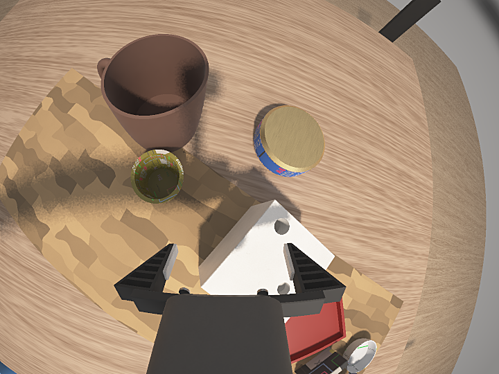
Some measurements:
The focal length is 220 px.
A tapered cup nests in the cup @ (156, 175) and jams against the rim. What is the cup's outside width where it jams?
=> 44 millimeters
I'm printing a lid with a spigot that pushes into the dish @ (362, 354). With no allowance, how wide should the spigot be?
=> 60 millimeters
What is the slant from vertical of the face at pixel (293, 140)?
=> 90 deg
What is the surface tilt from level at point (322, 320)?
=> 0 deg
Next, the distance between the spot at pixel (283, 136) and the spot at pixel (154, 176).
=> 151 millimeters
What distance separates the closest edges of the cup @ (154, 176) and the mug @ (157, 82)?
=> 5 millimeters
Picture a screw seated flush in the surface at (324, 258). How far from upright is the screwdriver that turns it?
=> 0 deg
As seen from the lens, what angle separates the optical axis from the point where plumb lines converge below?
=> 17 deg
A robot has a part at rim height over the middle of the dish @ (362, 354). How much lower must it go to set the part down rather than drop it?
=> 17 millimeters
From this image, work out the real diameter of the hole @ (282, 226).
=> 14 millimeters
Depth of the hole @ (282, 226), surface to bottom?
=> 22 millimeters
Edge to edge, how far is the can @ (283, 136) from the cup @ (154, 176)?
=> 90 millimeters
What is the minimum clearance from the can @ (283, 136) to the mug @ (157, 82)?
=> 67 millimeters
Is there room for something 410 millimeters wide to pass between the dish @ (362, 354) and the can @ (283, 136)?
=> nope
